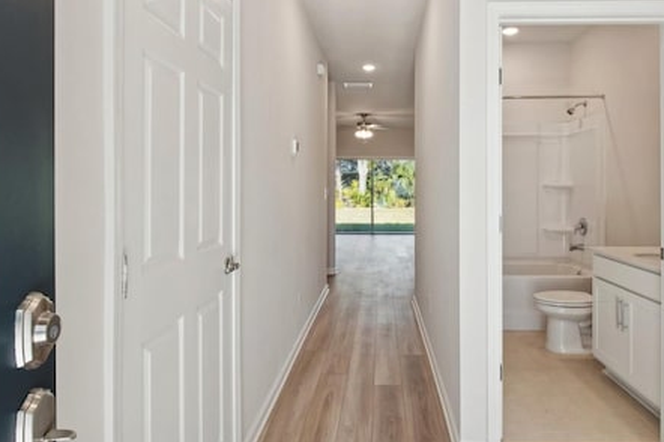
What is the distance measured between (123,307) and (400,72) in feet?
18.0

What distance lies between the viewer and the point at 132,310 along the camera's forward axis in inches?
52.2

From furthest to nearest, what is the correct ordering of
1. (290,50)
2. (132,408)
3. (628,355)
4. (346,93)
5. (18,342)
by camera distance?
(346,93) → (290,50) → (628,355) → (132,408) → (18,342)

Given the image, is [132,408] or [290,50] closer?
[132,408]

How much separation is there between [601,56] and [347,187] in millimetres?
9249

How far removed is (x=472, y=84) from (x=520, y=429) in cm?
178

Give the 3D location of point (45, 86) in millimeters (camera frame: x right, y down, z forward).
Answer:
(-376, -179, 660)

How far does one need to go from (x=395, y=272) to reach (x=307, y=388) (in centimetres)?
446

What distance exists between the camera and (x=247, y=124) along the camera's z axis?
2347 mm

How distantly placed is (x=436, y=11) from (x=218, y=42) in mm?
1899

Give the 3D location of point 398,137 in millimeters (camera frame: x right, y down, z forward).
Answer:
(1540, -1913, 10914)

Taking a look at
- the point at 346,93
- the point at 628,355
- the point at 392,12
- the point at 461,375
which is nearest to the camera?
the point at 461,375

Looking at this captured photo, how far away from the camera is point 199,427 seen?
1.77 m

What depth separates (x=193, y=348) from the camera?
1728mm

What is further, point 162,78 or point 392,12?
point 392,12

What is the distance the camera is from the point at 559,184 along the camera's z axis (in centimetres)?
471

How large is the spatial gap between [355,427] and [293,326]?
118cm

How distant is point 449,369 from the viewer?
2.65 metres

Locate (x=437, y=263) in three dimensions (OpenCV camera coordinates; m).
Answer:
(0.73, 0.29, 3.30)

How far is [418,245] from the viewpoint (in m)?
4.97

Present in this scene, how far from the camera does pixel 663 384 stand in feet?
7.61

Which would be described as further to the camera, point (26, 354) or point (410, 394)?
point (410, 394)

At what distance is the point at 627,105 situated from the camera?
384cm
